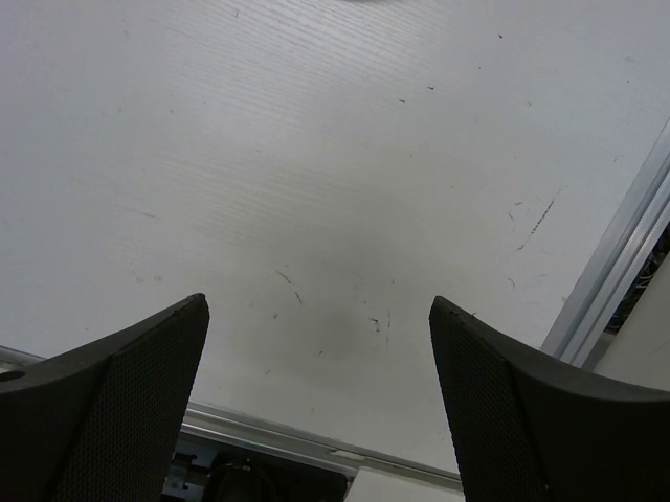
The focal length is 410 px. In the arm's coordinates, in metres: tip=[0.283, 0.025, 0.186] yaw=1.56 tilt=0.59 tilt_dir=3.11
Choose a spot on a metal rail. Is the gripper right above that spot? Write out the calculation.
Metal rail: at (607, 272)
Spot straight below the gripper: (324, 211)
Gap right in the picture ≈ 0.240 m
Gap up in the picture ≈ -0.052 m
Picture right, in the arm's axes = (cos(yaw), sin(yaw)) = (cos(1.56), sin(1.56)) = (0.011, 1.000)
Picture up, in the arm's axes = (-sin(yaw), cos(yaw)) = (-1.000, 0.011)
Move = gap right × picture right + gap up × picture up = 0.240 × (0.011, 1.000) + (-0.052) × (-1.000, 0.011) = (0.055, 0.239) m
Target = tip + move = (0.283, 0.025) + (0.055, 0.239) = (0.338, 0.264) m
Distance to move = √(0.055² + 0.239²) = 0.245 m
Lined up (within 0.02 m)? 0.245 ≥ 0.02, so no
